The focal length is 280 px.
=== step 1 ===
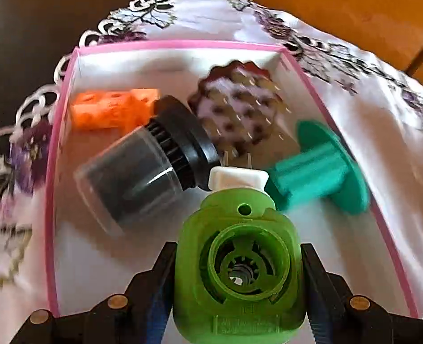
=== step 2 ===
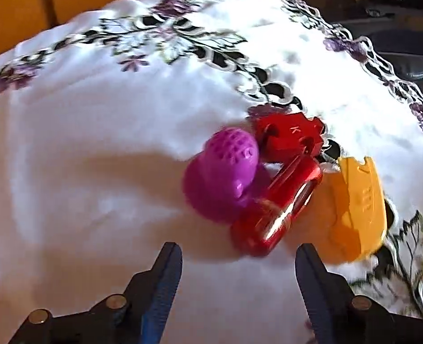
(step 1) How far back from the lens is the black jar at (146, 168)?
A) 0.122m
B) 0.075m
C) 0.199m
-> A)
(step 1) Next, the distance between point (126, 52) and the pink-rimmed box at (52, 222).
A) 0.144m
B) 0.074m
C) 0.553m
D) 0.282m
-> A)
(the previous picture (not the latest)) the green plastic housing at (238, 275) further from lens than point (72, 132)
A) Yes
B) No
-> B)
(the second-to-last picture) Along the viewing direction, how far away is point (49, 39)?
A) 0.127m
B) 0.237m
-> B)
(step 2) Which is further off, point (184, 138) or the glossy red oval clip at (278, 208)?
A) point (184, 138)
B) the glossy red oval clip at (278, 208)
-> A)
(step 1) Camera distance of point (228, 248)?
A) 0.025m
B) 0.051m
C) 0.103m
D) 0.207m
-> C)
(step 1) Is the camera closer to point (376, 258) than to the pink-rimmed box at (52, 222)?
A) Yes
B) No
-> B)
